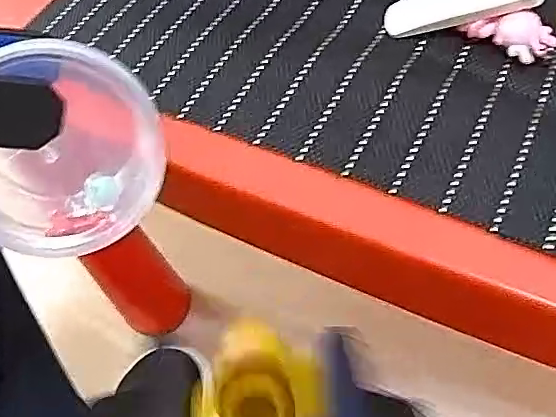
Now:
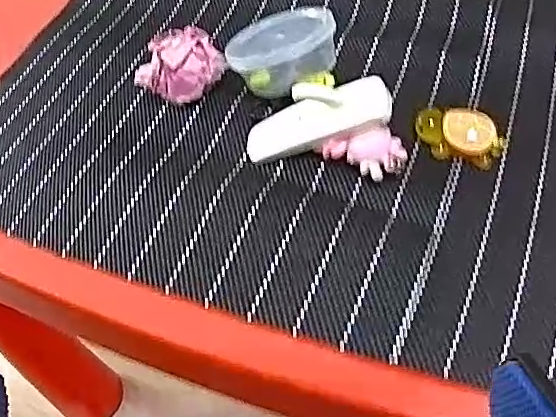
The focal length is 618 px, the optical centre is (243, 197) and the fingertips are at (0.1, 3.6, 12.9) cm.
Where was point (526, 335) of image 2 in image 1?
out of view
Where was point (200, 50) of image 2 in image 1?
out of view
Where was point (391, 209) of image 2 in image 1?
[539, 98]
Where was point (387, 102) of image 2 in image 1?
out of view
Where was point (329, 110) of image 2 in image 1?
out of view
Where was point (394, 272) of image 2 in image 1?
[545, 160]
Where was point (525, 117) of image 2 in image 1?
out of view
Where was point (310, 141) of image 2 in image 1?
[457, 18]
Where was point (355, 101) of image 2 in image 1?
out of view
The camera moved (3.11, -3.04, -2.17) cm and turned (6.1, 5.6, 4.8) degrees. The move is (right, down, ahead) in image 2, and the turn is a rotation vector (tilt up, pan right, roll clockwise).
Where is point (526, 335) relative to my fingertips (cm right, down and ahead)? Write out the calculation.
Match in image 1: out of view, so can't triangulate
Estimated depth ≈ 21.7 cm
Right of the camera ≈ 11.0 cm
Down from the camera ≈ 5.3 cm
From the fingertips = (right, down, depth) − fingertips = (11.0, 5.3, 21.7) − (0.1, 3.6, 12.9) = (10.9, 1.7, 8.8) cm
Between the fingers? no
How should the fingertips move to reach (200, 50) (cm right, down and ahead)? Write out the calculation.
Match in image 1: out of view, so can't triangulate
Estimated depth ≈ 32.1 cm
Right of the camera ≈ -2.3 cm
Down from the camera ≈ -7.8 cm
From the fingertips = (right, down, depth) − fingertips = (-2.3, -7.8, 32.1) − (0.1, 3.6, 12.9) = (-2.4, -11.4, 19.2) cm
Between the fingers? no
